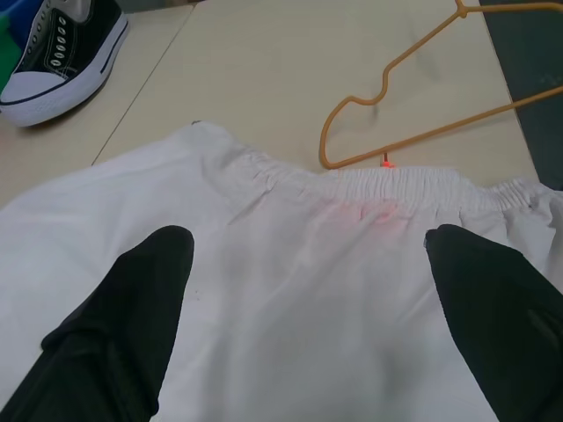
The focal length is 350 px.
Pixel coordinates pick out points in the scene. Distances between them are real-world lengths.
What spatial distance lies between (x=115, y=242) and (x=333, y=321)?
15.7 centimetres

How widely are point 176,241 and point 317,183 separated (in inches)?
6.49

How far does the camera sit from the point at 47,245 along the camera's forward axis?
252 mm

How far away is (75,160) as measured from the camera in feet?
1.112

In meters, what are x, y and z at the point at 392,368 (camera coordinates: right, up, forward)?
(0.055, -0.077, 0.172)

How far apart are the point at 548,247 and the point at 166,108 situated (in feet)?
1.135

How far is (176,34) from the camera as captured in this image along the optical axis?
478mm

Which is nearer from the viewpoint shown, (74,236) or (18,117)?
(74,236)

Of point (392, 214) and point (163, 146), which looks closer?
point (392, 214)

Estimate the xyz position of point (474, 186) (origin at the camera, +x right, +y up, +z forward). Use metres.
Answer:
(0.128, 0.018, 0.229)

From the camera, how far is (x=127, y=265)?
0.247 feet

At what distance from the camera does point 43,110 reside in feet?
1.200

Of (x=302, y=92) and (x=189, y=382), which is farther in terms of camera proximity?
(x=302, y=92)

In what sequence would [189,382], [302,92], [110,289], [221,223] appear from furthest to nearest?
1. [302,92]
2. [221,223]
3. [189,382]
4. [110,289]

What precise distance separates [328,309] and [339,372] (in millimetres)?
34

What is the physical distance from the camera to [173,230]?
9.9 cm

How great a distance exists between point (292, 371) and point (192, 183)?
150 millimetres

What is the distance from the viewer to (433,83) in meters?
0.306

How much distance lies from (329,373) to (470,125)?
8.43 inches

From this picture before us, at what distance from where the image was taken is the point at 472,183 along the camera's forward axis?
0.761 ft

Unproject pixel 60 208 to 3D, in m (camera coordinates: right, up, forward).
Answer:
(-0.174, 0.004, 0.272)

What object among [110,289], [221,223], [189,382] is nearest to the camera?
[110,289]

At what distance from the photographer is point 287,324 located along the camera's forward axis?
195mm
